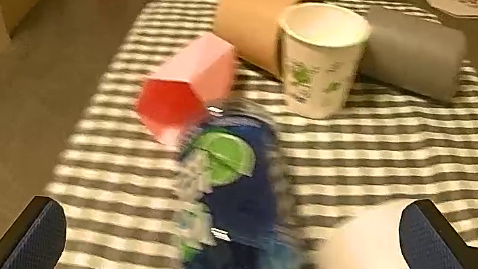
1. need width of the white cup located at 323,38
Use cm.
7 centimetres wide.
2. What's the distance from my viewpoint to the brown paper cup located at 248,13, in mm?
Roughly 388 millimetres.
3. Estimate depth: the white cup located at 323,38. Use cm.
Looks like 34 centimetres.
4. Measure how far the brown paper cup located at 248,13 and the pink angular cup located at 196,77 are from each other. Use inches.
I get 4 inches.
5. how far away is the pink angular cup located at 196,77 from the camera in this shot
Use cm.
Its depth is about 31 centimetres.
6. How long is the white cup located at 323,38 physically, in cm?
Approximately 10 centimetres.
